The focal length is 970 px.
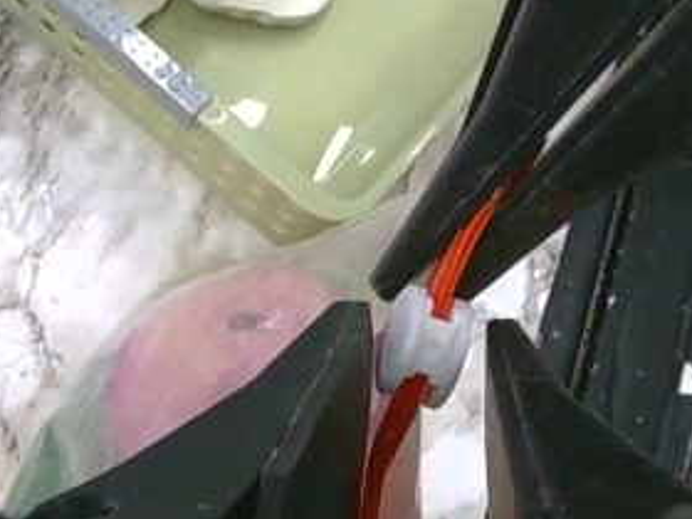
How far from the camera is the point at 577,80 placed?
0.12 m

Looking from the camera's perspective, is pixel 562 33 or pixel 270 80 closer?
pixel 562 33

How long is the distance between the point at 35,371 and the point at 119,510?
0.31m

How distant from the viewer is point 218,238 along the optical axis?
1.342 feet

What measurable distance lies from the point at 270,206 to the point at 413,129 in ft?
0.32

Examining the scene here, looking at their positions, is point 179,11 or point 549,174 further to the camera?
point 179,11

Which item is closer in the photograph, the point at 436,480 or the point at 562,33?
the point at 562,33

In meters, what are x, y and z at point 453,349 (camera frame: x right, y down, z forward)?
(0.015, 0.012, 0.132)

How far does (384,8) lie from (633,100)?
359 mm

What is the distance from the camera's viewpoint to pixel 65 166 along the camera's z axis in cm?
40.0

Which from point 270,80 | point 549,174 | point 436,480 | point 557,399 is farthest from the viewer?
point 270,80

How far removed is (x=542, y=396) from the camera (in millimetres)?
108

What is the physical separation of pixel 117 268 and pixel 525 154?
287mm

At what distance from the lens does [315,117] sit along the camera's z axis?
0.43 metres

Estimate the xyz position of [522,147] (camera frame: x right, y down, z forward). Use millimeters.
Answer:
(24, -15, 129)

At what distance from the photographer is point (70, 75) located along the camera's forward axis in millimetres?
411

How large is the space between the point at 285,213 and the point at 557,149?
256mm

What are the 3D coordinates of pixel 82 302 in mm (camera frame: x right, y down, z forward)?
(-100, 16, 387)

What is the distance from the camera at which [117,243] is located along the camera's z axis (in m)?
0.40

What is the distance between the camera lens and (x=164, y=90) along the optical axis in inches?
13.08

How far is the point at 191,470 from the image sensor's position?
89 mm

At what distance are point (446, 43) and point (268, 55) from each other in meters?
0.09

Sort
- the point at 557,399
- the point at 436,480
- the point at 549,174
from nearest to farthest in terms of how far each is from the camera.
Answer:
1. the point at 557,399
2. the point at 549,174
3. the point at 436,480
